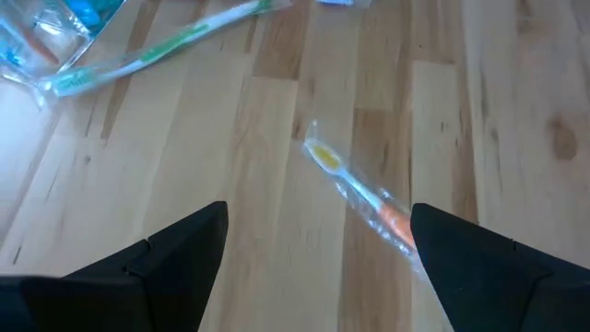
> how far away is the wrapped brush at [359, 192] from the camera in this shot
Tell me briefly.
Depth: 20.2 cm.
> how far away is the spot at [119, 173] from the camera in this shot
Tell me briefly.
Depth: 21.1 cm.
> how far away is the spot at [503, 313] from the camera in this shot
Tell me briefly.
Depth: 6.7 cm.
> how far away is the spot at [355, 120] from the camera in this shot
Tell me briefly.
Depth: 22.2 cm.
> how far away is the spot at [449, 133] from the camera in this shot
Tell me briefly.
Depth: 21.7 cm.
